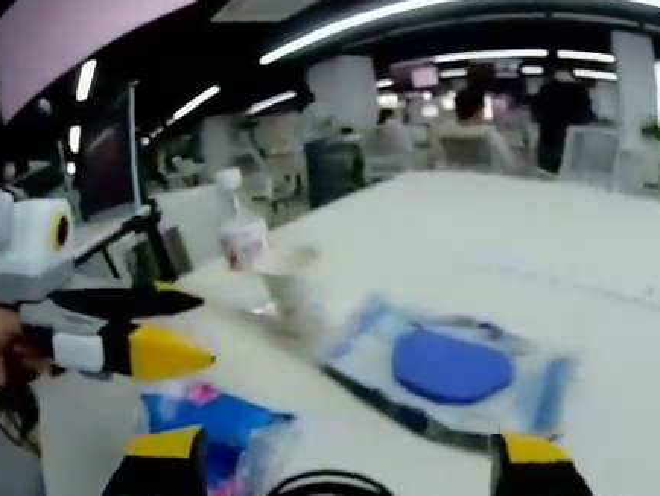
The scene depth at the point at (247, 279) is 50 centimetres.
Measured from the camera, the point at (279, 29) is 380 centimetres away.
Of the two, the point at (519, 61) and the point at (443, 443), the one nearest the camera is the point at (443, 443).
The estimated depth of the point at (498, 391) from the camera is 20 centimetres.
